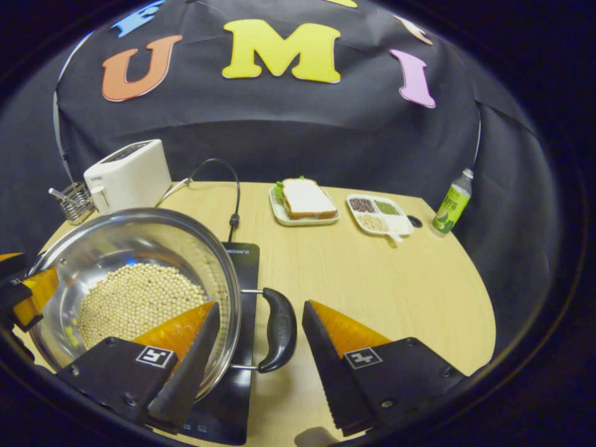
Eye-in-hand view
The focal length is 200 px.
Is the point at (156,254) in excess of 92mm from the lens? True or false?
True.

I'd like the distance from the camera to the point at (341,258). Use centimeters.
About 36.5cm.

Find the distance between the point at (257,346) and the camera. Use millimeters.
About 198mm.

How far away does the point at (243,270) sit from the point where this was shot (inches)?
About 10.0in.

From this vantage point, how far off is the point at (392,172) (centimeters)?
About 71.6cm.

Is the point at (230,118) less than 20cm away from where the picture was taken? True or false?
False.

